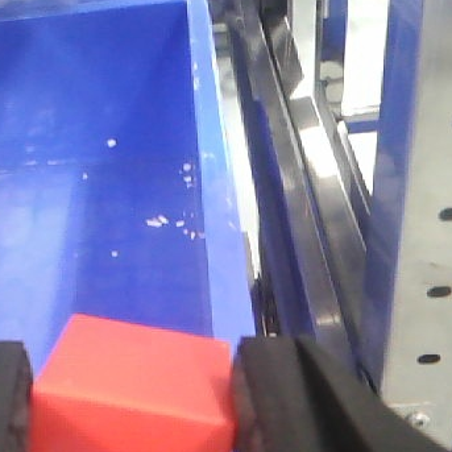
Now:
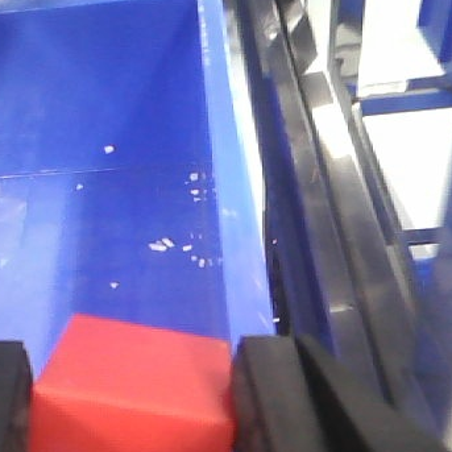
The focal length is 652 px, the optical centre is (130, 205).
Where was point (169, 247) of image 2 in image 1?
[164, 223]
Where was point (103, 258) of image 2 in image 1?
[105, 234]
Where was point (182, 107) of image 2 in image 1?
[175, 103]
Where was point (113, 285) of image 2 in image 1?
[114, 254]
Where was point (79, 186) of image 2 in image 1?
[85, 175]
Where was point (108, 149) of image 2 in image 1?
[111, 143]
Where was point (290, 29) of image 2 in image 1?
[276, 50]
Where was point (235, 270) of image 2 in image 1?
[209, 197]
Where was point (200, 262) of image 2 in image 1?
[191, 235]
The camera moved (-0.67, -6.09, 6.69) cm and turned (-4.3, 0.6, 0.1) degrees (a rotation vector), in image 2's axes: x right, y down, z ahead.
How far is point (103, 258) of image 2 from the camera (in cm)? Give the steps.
In image 1: (105, 234)
Lens distortion: small
Corrected for the turn = (105, 234) rotated by (4.3, -0.6, -0.1) degrees = (98, 185)
Shift in y = 185 − 258 = -73 px
Pixels from centre = 185 − 205 = -20 px
Depth = (focal length × move down − pixels from centre × move ahead) / shift = (652 × (-6.09) − (-20) × 6.69) / (-73) = (-3970.68 − (-133.8)) / (-73) = -3836.88 / (-73) = 52.6 cm
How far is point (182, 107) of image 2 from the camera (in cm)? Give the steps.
In image 1: (175, 103)
Lens distortion: small
Corrected for the turn = (175, 103) rotated by (4.3, -0.6, -0.1) degrees = (169, 52)
Shift in y = 52 − 107 = -55 px
Pixels from centre = 52 − 205 = -153 px
Depth = (focal length × move down − pixels from centre × move ahead) / shift = (652 × (-6.09) − (-153) × 6.69) / (-55) = (-3970.68 − (-1023.57)) / (-55) = -2947.11 / (-55) = 53.6 cm
